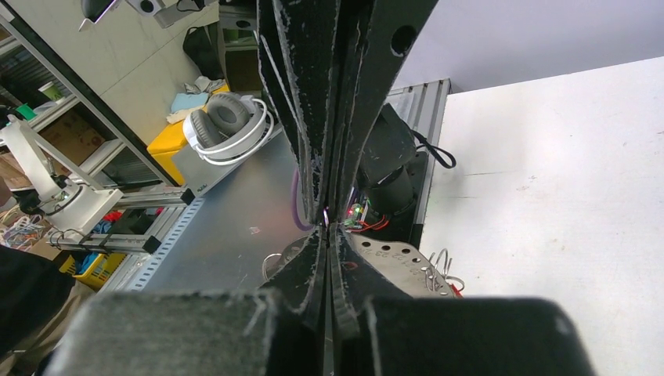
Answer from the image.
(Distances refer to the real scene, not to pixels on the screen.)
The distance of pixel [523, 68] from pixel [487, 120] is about 0.152 metres.
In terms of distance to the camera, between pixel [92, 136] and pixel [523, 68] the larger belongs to pixel [92, 136].
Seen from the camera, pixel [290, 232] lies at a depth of 0.517 metres.
